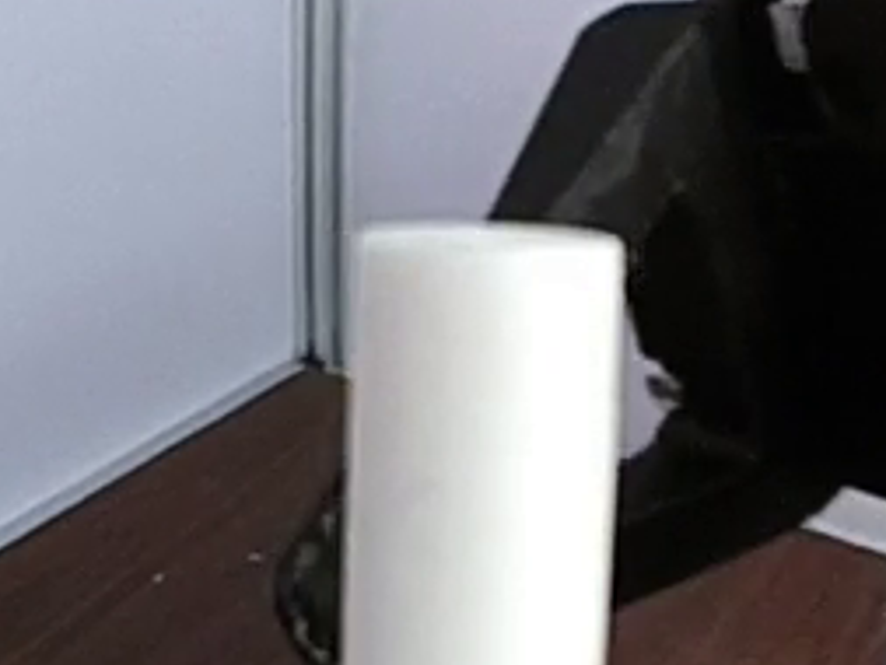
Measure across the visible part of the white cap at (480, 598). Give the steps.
Actual span ≈ 1.5 cm
Endpoints: (345, 592), (607, 604)
Apparent span = √((607 - 345)² + (604 - 592)²) = 262 px
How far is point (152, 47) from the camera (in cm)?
72.4
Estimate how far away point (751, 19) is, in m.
0.134
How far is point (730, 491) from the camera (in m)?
0.139
